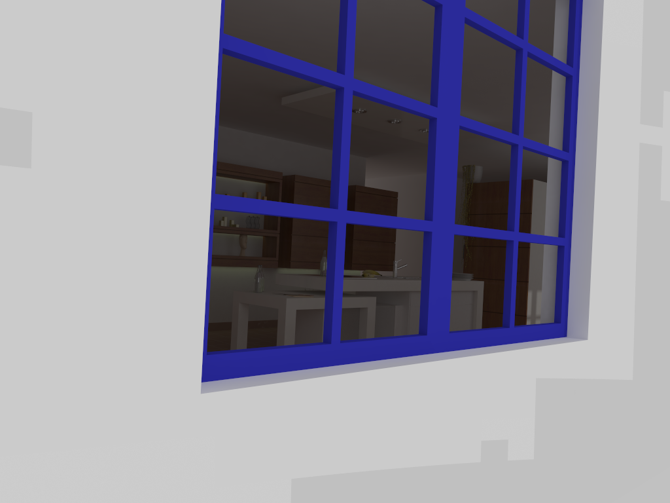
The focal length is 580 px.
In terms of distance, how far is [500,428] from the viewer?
1848 millimetres

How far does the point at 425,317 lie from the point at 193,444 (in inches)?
32.8

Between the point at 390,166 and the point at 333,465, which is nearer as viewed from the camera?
the point at 333,465

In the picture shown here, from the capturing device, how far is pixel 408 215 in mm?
10358

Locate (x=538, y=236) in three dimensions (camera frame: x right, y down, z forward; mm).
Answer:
(752, -57, 2147)

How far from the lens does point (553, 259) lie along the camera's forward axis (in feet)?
7.82

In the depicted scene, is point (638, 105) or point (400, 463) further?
point (638, 105)

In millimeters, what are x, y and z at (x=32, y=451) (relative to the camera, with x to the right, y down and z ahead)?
(-475, 314, 912)

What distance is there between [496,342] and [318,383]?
882 millimetres

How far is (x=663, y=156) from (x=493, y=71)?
206cm

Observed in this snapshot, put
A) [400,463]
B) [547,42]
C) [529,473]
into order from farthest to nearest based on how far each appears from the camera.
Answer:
1. [547,42]
2. [529,473]
3. [400,463]

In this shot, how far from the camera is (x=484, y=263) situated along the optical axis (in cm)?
720

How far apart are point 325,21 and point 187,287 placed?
3.09m

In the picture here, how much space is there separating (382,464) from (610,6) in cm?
200

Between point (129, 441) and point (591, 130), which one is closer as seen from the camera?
point (129, 441)

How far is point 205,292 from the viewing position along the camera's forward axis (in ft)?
3.65

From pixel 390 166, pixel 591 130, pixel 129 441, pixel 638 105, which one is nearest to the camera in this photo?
pixel 129 441

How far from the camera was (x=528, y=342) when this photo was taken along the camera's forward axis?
2109mm

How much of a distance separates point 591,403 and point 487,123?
4467 millimetres

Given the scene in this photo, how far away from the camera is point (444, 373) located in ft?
5.38

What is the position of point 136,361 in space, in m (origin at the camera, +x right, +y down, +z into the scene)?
(-0.35, 0.19, 1.02)

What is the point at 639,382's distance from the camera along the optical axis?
8.69 ft

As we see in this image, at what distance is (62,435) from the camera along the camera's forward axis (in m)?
0.94
